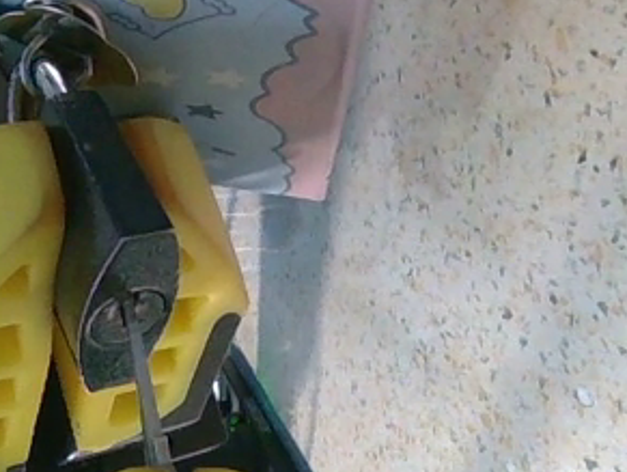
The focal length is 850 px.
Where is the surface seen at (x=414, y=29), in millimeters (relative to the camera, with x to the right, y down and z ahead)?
(26, -55, 230)

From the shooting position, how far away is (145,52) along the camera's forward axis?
130mm

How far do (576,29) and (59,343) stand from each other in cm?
10.9

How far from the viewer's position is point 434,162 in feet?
0.751

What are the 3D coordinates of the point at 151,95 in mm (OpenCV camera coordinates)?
(-28, -24, 141)

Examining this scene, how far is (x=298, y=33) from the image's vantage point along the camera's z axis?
0.422 ft

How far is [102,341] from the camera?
117 mm

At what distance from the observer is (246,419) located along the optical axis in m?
0.487

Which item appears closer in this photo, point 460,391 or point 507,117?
point 507,117

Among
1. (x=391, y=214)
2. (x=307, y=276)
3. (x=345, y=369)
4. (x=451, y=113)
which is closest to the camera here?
(x=451, y=113)

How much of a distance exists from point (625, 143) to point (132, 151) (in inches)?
3.47

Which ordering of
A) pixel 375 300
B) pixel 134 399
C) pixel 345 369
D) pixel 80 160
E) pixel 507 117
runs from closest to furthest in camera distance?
pixel 80 160 < pixel 134 399 < pixel 507 117 < pixel 375 300 < pixel 345 369

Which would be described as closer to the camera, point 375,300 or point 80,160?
point 80,160

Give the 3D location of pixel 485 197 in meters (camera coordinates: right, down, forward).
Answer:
(0.039, -0.009, 0.205)

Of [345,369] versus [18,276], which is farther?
[345,369]

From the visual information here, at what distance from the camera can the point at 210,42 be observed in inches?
5.06

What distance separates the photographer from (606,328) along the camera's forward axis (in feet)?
0.549

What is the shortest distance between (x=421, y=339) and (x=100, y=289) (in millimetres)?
158

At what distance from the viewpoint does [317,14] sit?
4.90 inches

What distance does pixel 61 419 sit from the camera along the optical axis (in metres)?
0.146

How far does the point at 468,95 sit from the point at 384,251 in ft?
0.256

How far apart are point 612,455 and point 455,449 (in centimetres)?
7.4

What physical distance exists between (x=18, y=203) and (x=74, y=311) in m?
0.017
